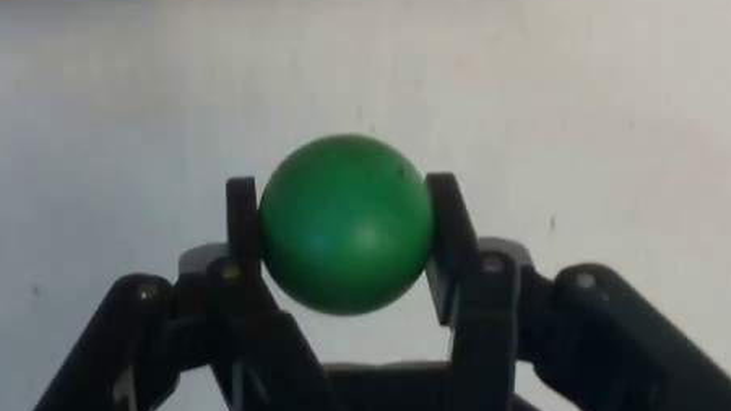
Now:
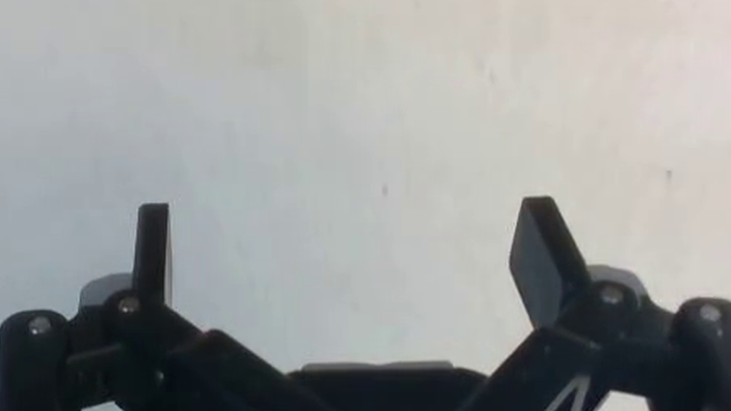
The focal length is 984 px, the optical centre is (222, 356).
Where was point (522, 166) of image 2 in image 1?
hidden
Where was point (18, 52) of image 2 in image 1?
out of view
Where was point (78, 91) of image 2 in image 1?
out of view
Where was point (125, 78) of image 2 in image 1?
out of view
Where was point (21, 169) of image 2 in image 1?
out of view
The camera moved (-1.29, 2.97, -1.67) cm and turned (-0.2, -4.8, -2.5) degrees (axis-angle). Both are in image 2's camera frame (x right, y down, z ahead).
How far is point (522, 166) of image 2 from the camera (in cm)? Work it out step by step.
In image 1: hidden, so can't triangulate
Depth ≈ 45.5 cm
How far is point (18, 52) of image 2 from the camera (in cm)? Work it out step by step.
In image 1: out of view, so can't triangulate
Depth ≈ 45.2 cm
